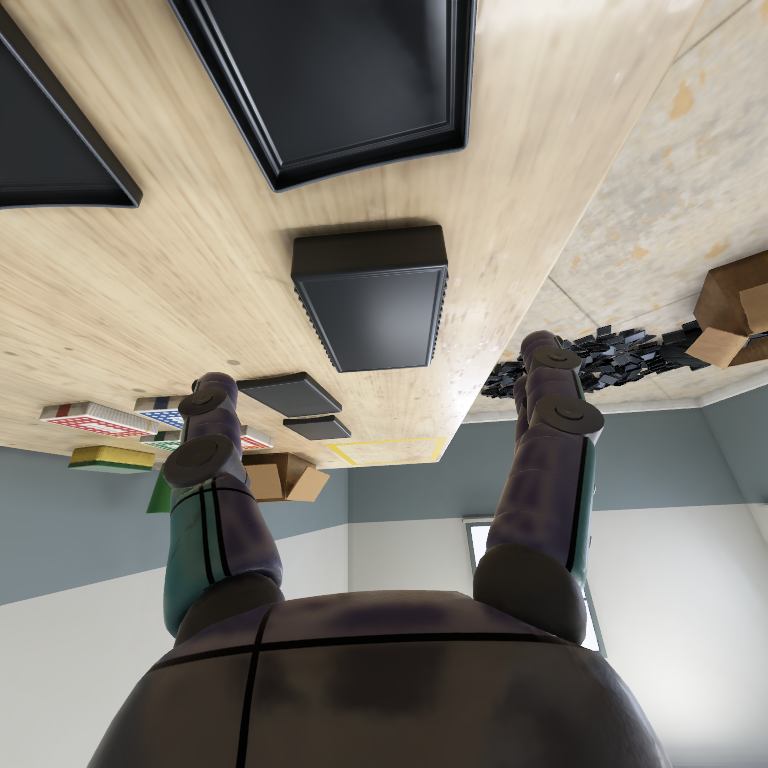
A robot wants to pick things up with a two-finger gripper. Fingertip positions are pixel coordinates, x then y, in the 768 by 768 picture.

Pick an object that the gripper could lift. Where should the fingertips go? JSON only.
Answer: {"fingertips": [[301, 313], [452, 301]]}

